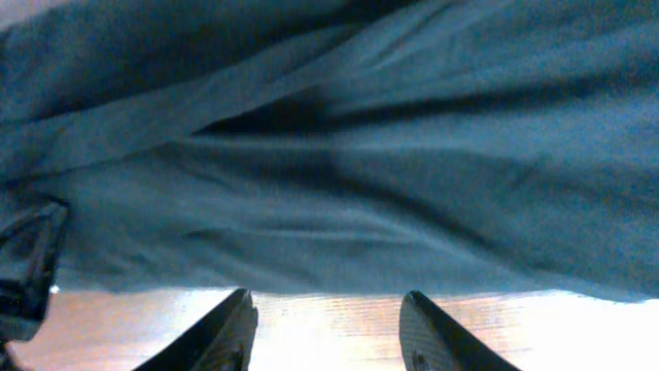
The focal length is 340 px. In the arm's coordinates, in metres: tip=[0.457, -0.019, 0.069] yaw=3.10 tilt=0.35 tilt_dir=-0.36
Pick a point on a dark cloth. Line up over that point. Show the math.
Dark cloth: pixel (286, 145)
Going straight down, the gripper lands at: (371, 222)
Error right in the picture ≈ -0.043 m
Error up in the picture ≈ 0.030 m
Picture right, in the arm's axes = (cos(yaw), sin(yaw)) = (cos(3.10), sin(3.10)) = (-0.999, 0.042)
Picture up, in the arm's axes = (-sin(yaw), cos(yaw)) = (-0.042, -0.999)
Move = error right · picture right + error up · picture up = -0.043 · (-0.999, 0.042) + 0.030 · (-0.042, -0.999) = (0.042, -0.032) m
New position = tip + move = (0.457, -0.019) + (0.042, -0.032) = (0.499, -0.051) m
Length of the move = √(0.042² + (-0.032)²) = 0.053 m
Lined up to begin with (within 0.02 m)? 0.053 ≥ 0.02, so no
